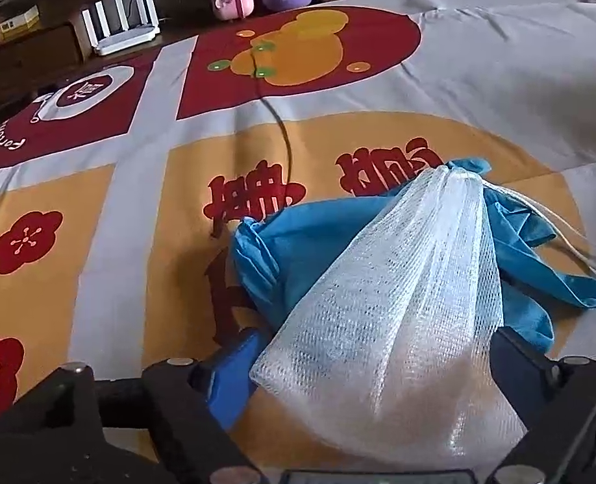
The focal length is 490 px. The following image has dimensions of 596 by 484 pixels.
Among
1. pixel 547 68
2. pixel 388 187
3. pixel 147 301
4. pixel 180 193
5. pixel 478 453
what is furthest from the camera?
pixel 547 68

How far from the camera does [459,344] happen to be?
0.440 feet

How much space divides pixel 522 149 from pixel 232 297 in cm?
17.8

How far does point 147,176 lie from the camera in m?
0.29

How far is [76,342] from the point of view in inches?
7.97

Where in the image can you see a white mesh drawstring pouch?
(409, 307)

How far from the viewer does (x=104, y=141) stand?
1.107 ft

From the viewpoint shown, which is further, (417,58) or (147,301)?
(417,58)

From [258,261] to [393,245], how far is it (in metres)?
0.06

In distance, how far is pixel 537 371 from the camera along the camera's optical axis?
0.314ft

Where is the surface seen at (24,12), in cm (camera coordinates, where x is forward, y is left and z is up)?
(138.0, 100.3, 77.3)

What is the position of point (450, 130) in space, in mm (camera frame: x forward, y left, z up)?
(276, -90, 67)

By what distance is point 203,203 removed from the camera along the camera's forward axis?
0.858 feet

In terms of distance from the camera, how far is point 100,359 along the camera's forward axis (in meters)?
0.19

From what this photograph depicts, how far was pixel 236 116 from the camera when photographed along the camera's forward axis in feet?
1.07

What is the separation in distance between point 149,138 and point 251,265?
0.583 ft

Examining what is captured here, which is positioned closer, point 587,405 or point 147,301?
point 587,405

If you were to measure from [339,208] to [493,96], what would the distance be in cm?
16.2
